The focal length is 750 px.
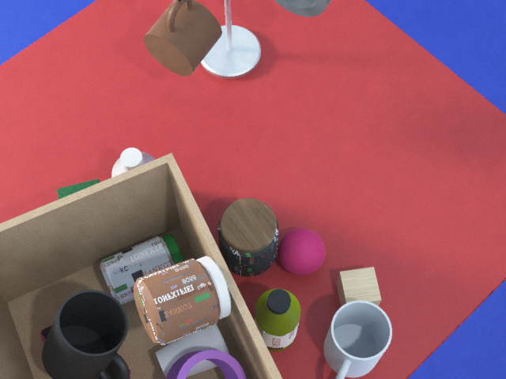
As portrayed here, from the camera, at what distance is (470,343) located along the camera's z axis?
1851 mm

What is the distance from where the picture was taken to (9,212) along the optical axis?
1.175m

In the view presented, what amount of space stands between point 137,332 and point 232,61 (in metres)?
0.482

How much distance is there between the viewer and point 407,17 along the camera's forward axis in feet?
7.449

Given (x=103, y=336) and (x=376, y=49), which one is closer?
(x=103, y=336)

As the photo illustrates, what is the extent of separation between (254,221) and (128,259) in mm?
187

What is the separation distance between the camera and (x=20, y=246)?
38.67 inches

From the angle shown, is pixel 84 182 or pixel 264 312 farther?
pixel 84 182

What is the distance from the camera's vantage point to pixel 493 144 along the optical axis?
1.229 meters

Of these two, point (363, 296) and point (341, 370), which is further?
point (363, 296)

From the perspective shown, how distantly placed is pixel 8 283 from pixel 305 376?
1.439ft

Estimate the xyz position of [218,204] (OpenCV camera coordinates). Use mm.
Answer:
(-54, 24, 1182)

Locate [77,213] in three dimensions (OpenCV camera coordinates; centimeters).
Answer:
(-22.7, 3.1, 97.4)

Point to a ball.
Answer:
(301, 251)

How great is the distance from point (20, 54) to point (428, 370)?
3.882 feet

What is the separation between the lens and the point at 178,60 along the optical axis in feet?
3.529

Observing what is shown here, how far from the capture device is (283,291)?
3.161ft

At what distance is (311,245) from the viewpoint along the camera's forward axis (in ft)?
3.548
